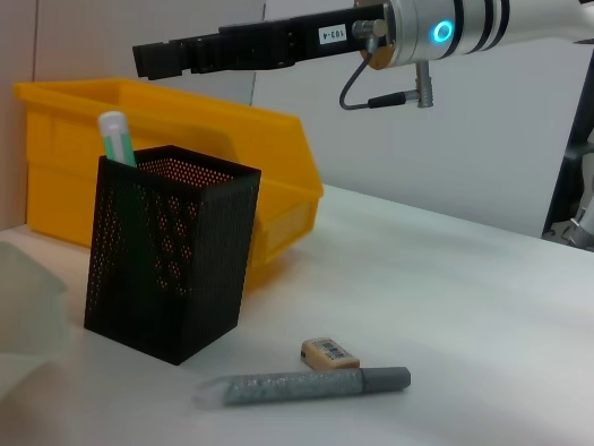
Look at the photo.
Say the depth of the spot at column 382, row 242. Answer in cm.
69.6cm.
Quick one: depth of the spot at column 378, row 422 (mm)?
381mm.
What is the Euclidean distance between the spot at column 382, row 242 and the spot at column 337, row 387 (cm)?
32.1cm.
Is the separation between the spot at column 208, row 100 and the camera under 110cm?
Yep.
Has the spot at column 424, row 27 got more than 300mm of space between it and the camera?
Yep.
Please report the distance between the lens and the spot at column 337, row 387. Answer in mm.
390mm.
